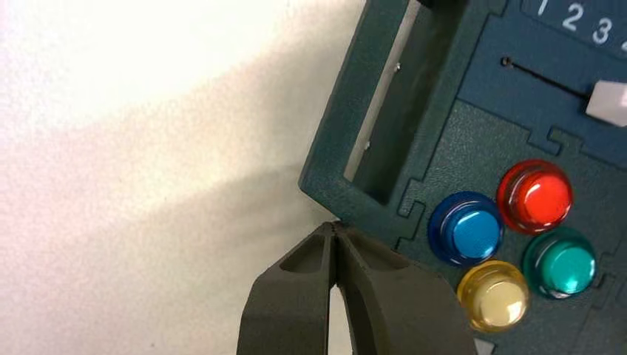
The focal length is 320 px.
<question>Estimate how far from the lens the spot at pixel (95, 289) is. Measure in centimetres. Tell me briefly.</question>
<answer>Roughly 20.3 cm.</answer>
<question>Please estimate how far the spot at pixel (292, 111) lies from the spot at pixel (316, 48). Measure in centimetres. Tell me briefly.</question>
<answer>Close to 4.2 cm.</answer>
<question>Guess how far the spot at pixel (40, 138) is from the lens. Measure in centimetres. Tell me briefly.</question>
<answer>About 19.0 cm.</answer>
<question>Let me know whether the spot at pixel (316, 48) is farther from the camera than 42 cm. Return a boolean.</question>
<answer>False</answer>
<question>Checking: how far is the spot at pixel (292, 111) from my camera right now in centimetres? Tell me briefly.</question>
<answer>About 20.4 cm.</answer>
